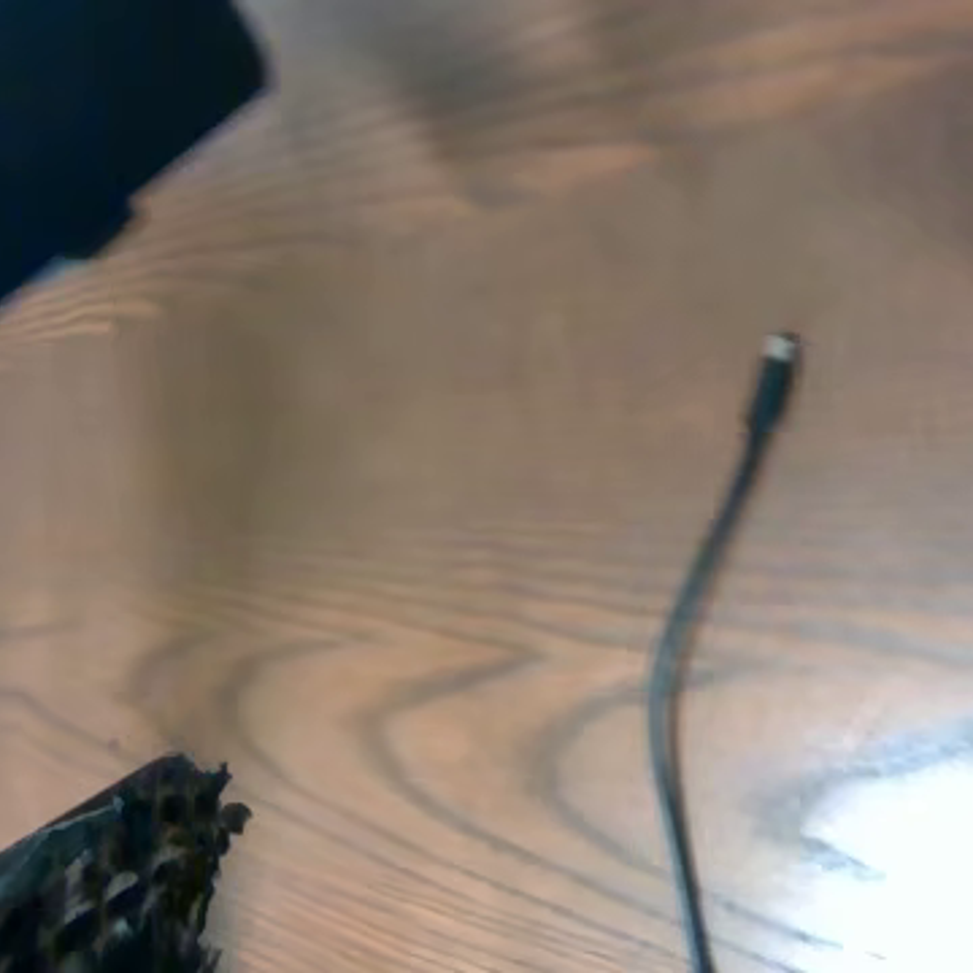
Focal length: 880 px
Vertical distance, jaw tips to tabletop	17.2 cm.
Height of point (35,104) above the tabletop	18.0 cm.
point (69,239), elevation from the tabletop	17.0 cm.
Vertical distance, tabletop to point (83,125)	17.0 cm.
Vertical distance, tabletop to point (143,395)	0.0 cm.
